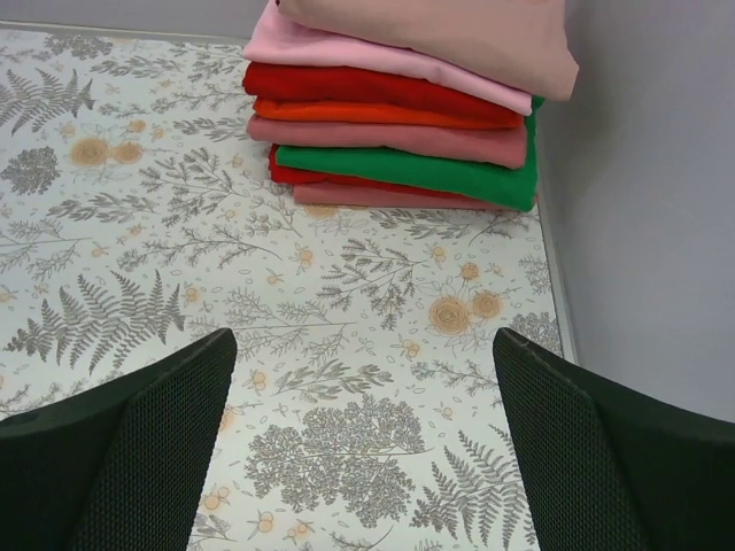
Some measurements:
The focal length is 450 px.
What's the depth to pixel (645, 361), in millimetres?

376 millimetres

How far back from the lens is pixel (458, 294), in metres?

0.458 metres

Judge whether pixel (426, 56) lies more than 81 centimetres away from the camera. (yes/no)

No

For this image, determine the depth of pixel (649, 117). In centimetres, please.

38.9 centimetres

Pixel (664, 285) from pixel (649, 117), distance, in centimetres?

14.8 centimetres

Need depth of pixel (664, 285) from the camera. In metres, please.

0.363 metres

